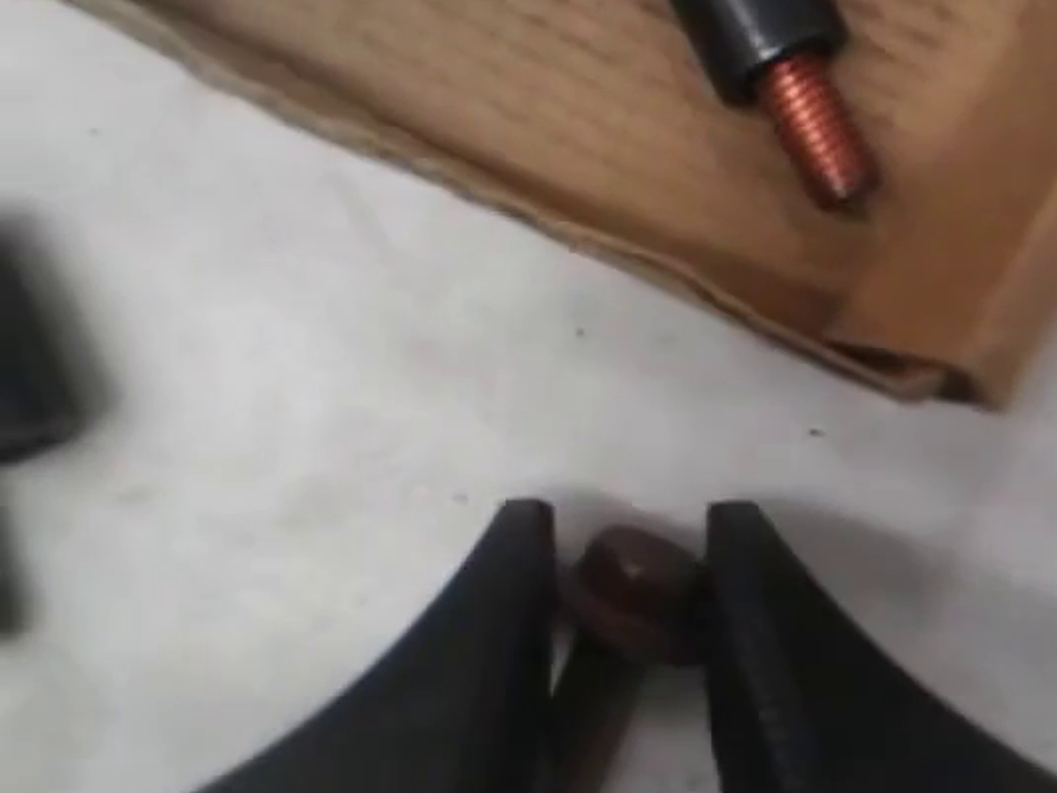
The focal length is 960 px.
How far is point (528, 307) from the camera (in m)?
0.135
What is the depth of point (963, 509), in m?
0.131
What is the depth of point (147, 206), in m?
0.138
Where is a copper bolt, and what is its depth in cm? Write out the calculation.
Pixel: (814, 125)
Endpoints: (783, 59), (851, 204)
Size in the image = √((851 - 783)² + (204 - 59)²) = 160 px
Real size ≈ 2.0 cm
Depth = focal length · real size / size in the image = 960 · 2.0 / 160 = 12.0 cm
